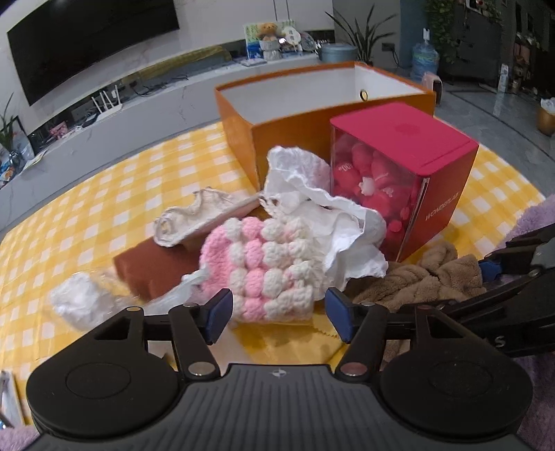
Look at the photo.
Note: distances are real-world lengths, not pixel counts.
The Euclidean distance from the spot at pixel x=283, y=226 to the spot at pixel x=294, y=19 measures 198.7 cm.
In camera coordinates, the spot at pixel x=388, y=254 has a depth of 24.5 cm.
Ranking the spot at pixel x=144, y=398 and the spot at pixel x=294, y=19 by depth, the farther comes out as the spot at pixel x=294, y=19.
As the crow flies, the spot at pixel x=388, y=254 to the spot at pixel x=424, y=32 is 262.1 cm.
Of the spot at pixel x=283, y=226 and the spot at pixel x=424, y=32, the one in front from the camera's view is the spot at pixel x=283, y=226.
In this image, the depth of the spot at pixel x=225, y=279 is roughly 19.6 cm.
From where the picture was taken, the spot at pixel x=189, y=48 is about 135.3 cm away.
